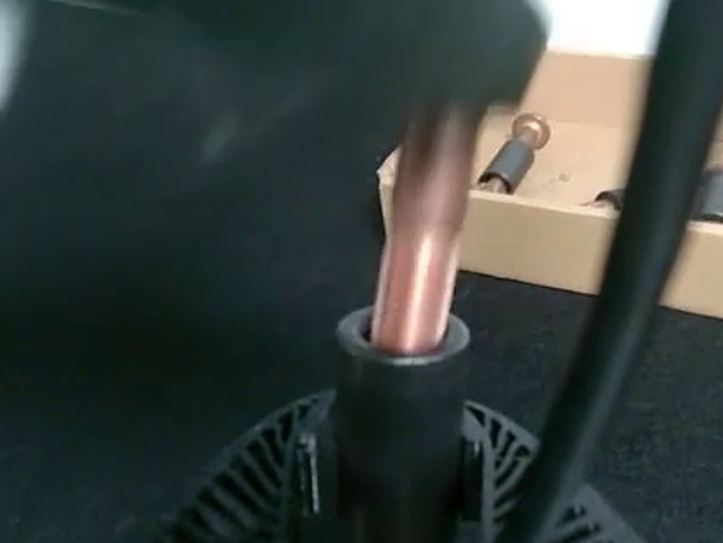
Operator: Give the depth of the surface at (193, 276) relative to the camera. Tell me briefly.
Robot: Its depth is about 0.350 m.
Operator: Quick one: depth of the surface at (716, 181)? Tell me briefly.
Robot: It's 0.322 m away.
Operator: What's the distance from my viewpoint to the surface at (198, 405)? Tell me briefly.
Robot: The camera is 0.288 m from the surface at (198, 405).
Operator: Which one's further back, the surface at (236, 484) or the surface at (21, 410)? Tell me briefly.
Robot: The farther one is the surface at (21, 410).
